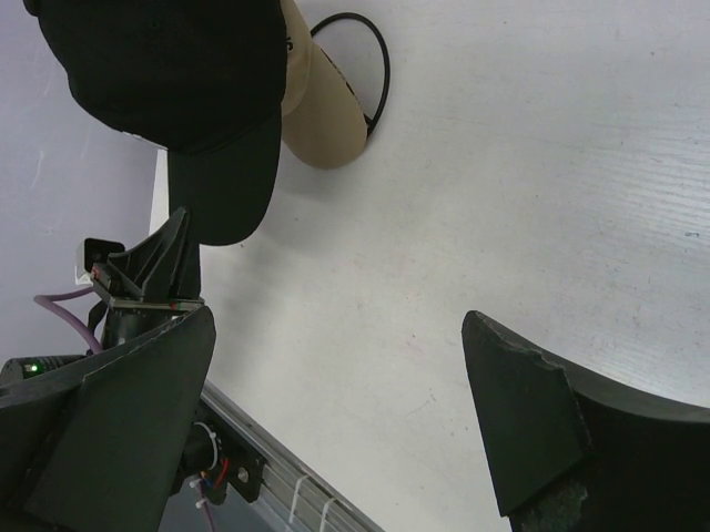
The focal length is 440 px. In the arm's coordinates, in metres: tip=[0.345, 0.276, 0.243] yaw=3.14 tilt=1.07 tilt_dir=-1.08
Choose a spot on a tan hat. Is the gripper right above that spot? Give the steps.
Tan hat: at (324, 128)
Where the gripper would land: (545, 294)
Gap right in the image ≈ -0.164 m
Gap up in the image ≈ 0.140 m
Image right, in the arm's axes = (cos(yaw), sin(yaw)) = (cos(3.14), sin(3.14)) = (-1.000, 0.002)
Image up, in the arm's axes = (-sin(yaw), cos(yaw)) = (-0.002, -1.000)
Move = gap right · image right + gap up · image up = -0.164 · (-1.000, 0.002) + 0.140 · (-0.002, -1.000) = (0.164, -0.140) m
Goal = tip + move = (0.345, 0.276) + (0.164, -0.140) = (0.509, 0.136) m
Distance to move = √(0.164² + (-0.140)²) = 0.216 m
Lined up (within 0.02 m)? 0.216 ≥ 0.02, so no
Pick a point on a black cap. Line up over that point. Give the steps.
Black cap: at (183, 74)
Where the gripper would land: (545, 294)
Gap right in the image ≈ -0.155 m
Gap up in the image ≈ 0.139 m
Image right, in the arm's axes = (cos(yaw), sin(yaw)) = (cos(3.14), sin(3.14)) = (-1.000, 0.002)
Image up, in the arm's axes = (-sin(yaw), cos(yaw)) = (-0.002, -1.000)
Move = gap right · image right + gap up · image up = -0.155 · (-1.000, 0.002) + 0.139 · (-0.002, -1.000) = (0.155, -0.139) m
Goal = tip + move = (0.345, 0.276) + (0.155, -0.139) = (0.500, 0.137) m
Distance to move = √(0.155² + (-0.139)²) = 0.208 m
Lined up to begin with (within 0.02 m)? 0.208 ≥ 0.02, so no
